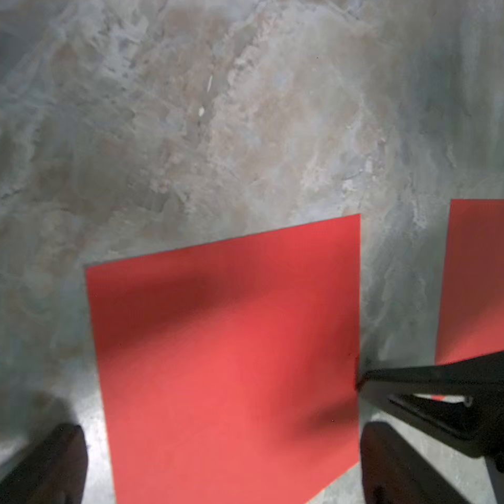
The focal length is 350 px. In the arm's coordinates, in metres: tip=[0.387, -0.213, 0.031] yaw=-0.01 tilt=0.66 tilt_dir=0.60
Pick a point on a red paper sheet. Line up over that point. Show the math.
Red paper sheet: at (225, 324)
Spot straight below the gripper: (177, 393)
Error right in the picture ≈ 0.019 m
Error up in the picture ≈ 0.019 m
Picture right, in the arm's axes = (cos(yaw), sin(yaw)) = (cos(-0.01), sin(-0.01)) = (1.000, -0.010)
Picture up, in the arm's axes = (-sin(yaw), cos(yaw)) = (0.010, 1.000)
Move = error right × picture right + error up × picture up = 0.019 × (1.000, -0.010) + 0.019 × (0.010, 1.000) = (0.019, 0.019) m
Goal = tip + move = (0.387, -0.213) + (0.019, 0.019) = (0.406, -0.194) m
Distance to move = √(0.019² + 0.019²) = 0.027 m
Lined up before the move (within 0.02 m)? 0.027 ≥ 0.02, so no
